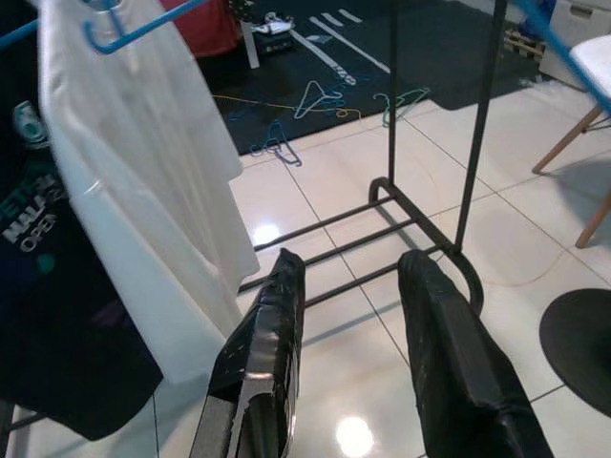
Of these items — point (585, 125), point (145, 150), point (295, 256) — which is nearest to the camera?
point (295, 256)

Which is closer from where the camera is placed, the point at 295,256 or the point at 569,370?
the point at 295,256

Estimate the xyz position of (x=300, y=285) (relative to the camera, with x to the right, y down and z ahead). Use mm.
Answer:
(-2, 13, 89)

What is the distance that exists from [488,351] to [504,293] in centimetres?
97.0

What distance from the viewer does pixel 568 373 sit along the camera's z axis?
30.34 inches

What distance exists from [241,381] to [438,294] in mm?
42

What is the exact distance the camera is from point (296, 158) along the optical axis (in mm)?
1355

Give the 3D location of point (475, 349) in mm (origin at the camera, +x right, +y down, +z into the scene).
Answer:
(29, 21, 66)

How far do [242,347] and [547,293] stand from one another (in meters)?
1.028

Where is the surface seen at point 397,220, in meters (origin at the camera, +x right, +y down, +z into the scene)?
(0.254, -0.023, 1.109)

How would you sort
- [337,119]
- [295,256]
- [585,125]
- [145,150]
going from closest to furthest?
1. [295,256]
2. [145,150]
3. [585,125]
4. [337,119]

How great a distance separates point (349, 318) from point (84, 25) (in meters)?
0.753

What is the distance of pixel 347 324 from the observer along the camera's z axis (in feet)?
2.938

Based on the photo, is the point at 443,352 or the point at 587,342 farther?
the point at 587,342

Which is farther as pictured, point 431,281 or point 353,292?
point 353,292

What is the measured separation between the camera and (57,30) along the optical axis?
0.281 meters

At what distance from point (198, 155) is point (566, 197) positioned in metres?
1.049

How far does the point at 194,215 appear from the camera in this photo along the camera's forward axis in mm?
514

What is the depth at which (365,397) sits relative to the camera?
781mm

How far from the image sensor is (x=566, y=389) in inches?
29.85

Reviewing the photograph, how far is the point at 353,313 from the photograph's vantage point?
91.5cm

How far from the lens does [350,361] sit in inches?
32.91

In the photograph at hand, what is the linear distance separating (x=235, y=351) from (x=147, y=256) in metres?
0.262
